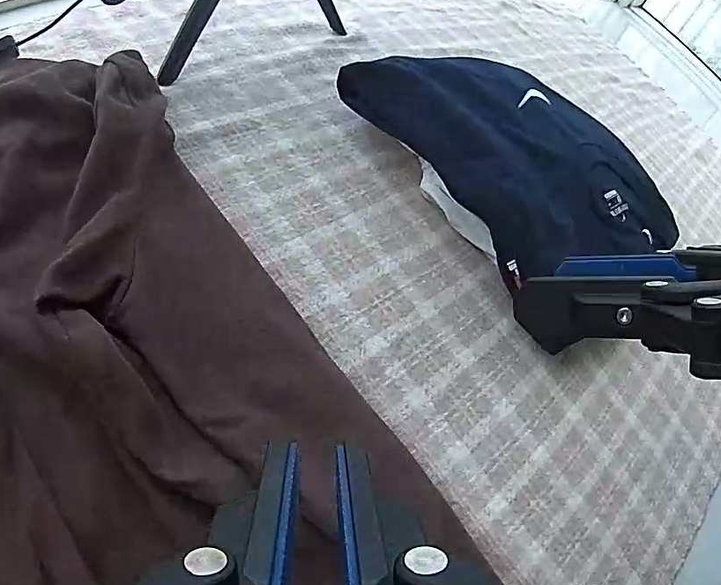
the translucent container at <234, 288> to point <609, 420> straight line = Translucent container not found.
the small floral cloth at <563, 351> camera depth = Not in this picture.
